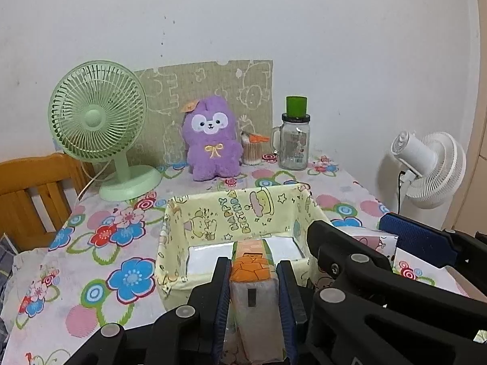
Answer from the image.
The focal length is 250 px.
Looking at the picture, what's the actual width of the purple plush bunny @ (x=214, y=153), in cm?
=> 12.4 centimeters or so.
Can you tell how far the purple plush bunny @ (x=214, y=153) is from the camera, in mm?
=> It's 574 millimeters away.
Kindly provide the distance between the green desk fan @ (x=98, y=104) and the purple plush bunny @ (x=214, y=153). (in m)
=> 0.290 meters or so.
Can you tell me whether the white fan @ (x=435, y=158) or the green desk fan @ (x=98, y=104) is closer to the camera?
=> The nearer one is the green desk fan.
